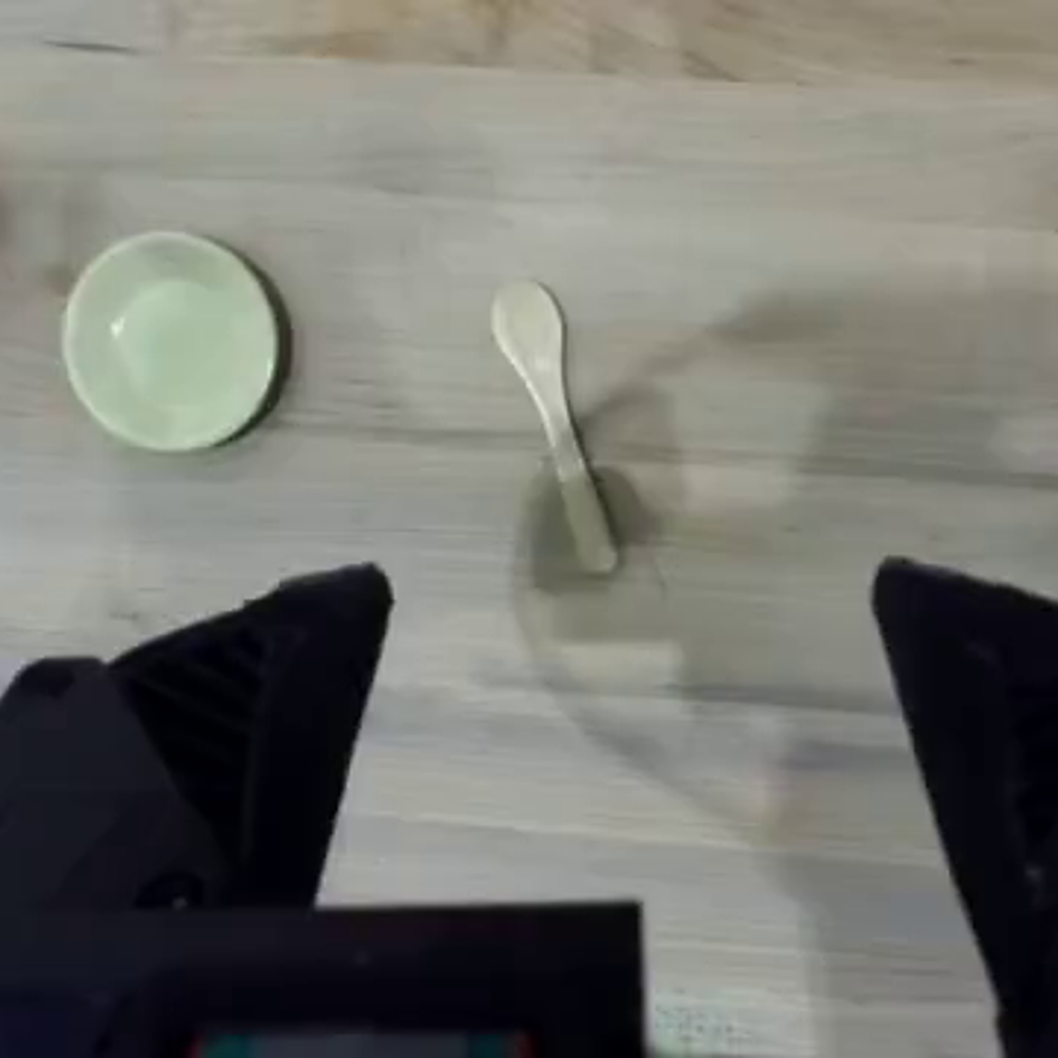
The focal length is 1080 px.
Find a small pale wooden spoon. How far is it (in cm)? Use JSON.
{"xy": [527, 318], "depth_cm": 39.1}
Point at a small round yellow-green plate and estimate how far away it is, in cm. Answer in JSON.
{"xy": [174, 339], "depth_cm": 39.7}
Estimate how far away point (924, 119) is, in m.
0.38
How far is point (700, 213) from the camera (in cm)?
38.6
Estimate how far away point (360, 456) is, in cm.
40.3
